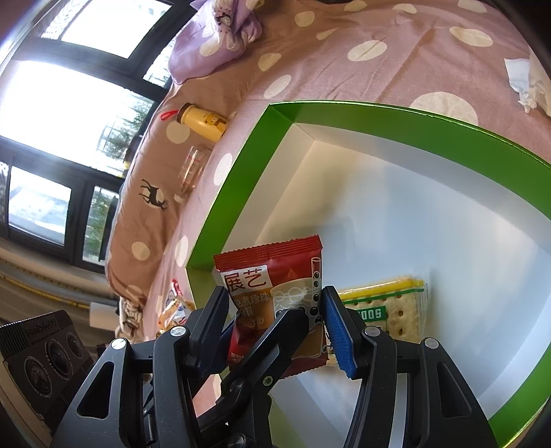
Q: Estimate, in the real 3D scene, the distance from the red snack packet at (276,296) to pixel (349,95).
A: 0.238 meters.
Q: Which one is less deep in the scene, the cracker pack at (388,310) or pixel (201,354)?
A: Pixel (201,354).
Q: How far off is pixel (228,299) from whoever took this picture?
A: 0.110 meters.
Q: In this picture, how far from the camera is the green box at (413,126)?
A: 0.081 meters.
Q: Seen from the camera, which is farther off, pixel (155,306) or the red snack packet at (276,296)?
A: Pixel (155,306).
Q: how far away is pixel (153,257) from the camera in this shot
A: 0.627 meters.
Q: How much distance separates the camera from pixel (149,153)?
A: 0.494 meters.
